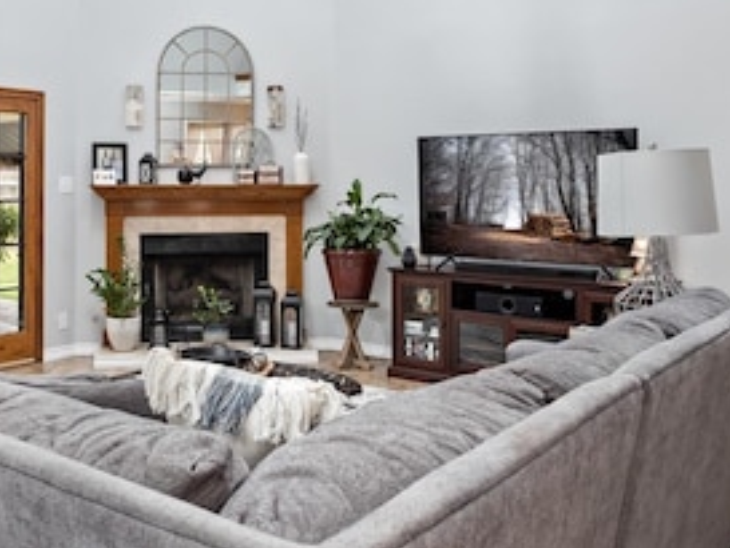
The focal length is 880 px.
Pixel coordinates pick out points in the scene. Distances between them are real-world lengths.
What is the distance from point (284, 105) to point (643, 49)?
2444 mm

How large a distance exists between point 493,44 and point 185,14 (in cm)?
219

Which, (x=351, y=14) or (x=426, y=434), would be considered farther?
(x=351, y=14)

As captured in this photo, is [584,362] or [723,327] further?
[723,327]

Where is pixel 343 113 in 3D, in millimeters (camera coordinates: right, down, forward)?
(-174, -1160, 6306)

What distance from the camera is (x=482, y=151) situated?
547cm

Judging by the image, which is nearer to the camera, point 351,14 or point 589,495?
point 589,495

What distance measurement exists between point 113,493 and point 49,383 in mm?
915

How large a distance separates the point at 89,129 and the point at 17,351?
163 centimetres

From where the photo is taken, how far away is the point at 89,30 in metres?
5.98

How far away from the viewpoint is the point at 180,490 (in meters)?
1.13

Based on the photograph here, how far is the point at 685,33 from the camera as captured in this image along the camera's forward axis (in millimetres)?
4976

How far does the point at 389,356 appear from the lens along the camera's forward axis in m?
6.23

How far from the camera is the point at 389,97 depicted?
6.08 m

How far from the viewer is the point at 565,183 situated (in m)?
5.19

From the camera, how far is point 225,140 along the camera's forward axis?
628cm

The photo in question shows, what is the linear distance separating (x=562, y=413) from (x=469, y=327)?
163 inches

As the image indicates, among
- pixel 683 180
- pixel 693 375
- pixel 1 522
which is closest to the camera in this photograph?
pixel 1 522

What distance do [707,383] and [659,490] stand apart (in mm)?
304

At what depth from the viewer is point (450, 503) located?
1.00m

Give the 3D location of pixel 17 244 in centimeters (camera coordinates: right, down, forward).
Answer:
(-238, -20, 573)

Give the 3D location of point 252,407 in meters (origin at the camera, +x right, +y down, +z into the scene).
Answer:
(-0.24, 0.28, 1.86)

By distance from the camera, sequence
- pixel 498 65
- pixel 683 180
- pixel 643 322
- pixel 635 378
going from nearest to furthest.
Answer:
pixel 635 378
pixel 643 322
pixel 683 180
pixel 498 65
